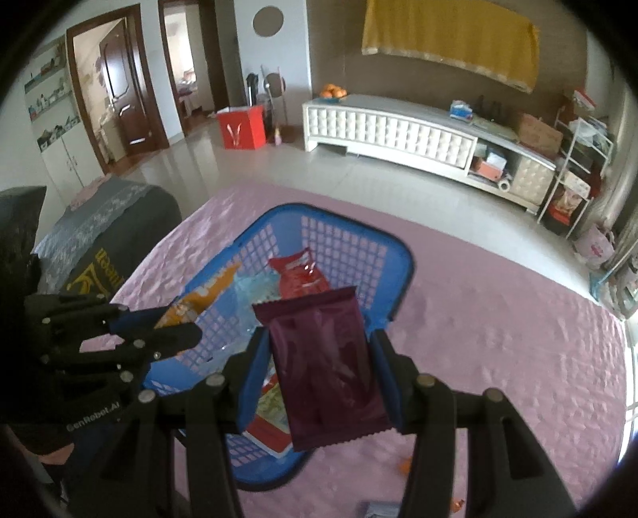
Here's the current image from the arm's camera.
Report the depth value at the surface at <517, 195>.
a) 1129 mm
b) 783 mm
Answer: a) 1129 mm
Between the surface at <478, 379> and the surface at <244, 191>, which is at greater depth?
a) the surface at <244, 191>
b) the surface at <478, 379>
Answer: a) the surface at <244, 191>
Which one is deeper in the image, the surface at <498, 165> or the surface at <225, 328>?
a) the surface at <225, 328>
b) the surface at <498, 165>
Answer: b) the surface at <498, 165>
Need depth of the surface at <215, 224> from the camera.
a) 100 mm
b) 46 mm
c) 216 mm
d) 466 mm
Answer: d) 466 mm
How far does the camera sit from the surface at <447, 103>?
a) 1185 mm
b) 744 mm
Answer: a) 1185 mm
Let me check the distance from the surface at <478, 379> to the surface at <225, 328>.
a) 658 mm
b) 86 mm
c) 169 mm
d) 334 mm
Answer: d) 334 mm
